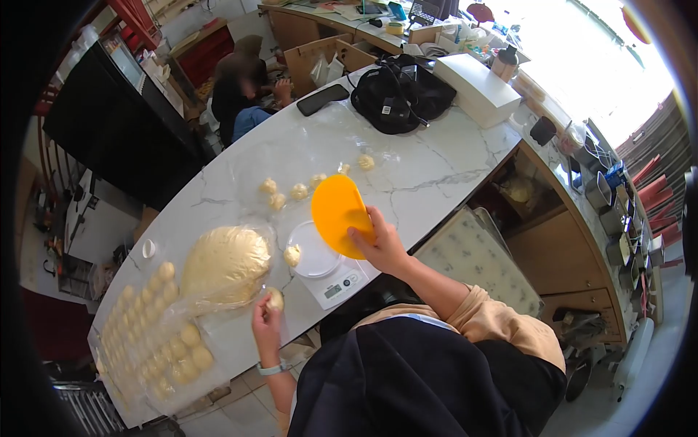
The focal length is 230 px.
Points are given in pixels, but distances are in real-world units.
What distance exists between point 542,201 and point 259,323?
125.9 cm

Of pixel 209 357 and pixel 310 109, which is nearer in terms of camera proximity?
pixel 209 357

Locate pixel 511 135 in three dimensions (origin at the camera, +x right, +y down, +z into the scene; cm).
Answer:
(53.3, -31.0, 59.7)

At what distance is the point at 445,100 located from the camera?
1.913 feet

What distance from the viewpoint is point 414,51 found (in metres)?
0.70

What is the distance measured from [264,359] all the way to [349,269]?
0.27m

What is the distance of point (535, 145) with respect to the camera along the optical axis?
22.86 inches

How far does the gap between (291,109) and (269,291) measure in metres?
0.56

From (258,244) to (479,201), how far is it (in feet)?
3.77

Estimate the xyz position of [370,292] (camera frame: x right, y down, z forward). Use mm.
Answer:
(71, 366, 1171)

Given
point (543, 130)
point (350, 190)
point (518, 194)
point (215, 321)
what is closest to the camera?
point (350, 190)

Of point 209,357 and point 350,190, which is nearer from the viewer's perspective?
point 350,190

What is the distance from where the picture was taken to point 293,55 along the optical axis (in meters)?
0.91

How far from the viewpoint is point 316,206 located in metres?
0.37

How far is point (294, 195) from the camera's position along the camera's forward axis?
53.0 centimetres

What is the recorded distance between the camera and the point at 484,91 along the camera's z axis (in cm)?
54.2

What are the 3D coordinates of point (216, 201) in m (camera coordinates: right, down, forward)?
(-0.406, -0.068, 0.552)

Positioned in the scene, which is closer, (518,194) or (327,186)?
(327,186)

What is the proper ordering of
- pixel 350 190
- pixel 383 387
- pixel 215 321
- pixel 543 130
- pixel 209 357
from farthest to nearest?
1. pixel 543 130
2. pixel 215 321
3. pixel 209 357
4. pixel 350 190
5. pixel 383 387

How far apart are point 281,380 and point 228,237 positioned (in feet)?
1.08

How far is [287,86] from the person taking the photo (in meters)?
0.93

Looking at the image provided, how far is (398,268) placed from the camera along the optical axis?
1.163ft

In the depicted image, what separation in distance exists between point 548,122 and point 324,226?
0.83 meters
